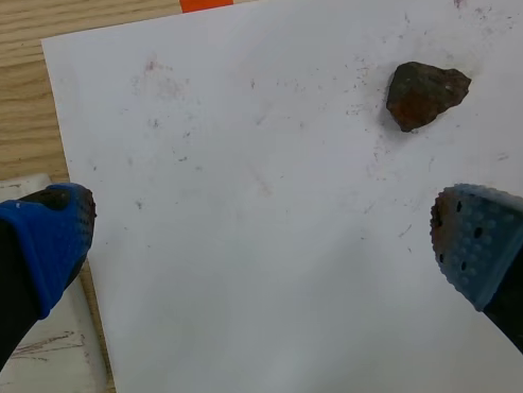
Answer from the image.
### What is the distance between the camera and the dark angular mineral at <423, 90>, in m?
0.15 m

